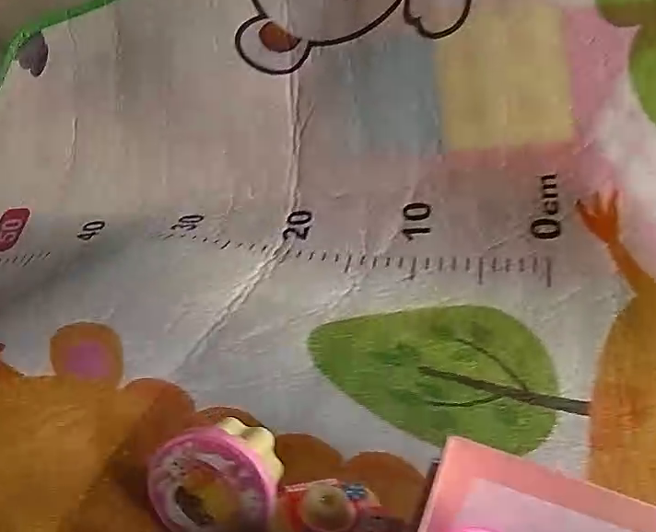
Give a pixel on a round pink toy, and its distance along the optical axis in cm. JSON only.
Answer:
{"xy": [209, 491], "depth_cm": 26.4}

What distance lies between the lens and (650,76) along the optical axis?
411mm

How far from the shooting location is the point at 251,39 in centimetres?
57.7

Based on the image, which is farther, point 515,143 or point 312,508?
point 515,143

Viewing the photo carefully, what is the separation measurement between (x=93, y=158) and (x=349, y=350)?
0.36m

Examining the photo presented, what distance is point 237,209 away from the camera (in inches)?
23.03

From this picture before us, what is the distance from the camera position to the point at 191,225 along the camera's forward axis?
579 millimetres

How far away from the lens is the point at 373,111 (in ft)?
1.73

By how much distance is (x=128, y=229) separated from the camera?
1.937ft

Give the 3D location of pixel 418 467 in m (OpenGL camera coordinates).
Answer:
(0.048, -0.102, -0.343)

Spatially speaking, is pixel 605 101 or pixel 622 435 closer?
pixel 622 435

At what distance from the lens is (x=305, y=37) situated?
56.0cm

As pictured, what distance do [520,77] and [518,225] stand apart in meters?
0.10

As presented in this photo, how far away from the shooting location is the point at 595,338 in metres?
0.43

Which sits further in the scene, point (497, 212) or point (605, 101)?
point (497, 212)

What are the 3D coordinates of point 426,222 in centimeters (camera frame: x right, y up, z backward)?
(7.3, 3.4, -50.9)

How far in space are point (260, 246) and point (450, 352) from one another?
182mm

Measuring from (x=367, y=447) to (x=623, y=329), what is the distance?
0.646 ft
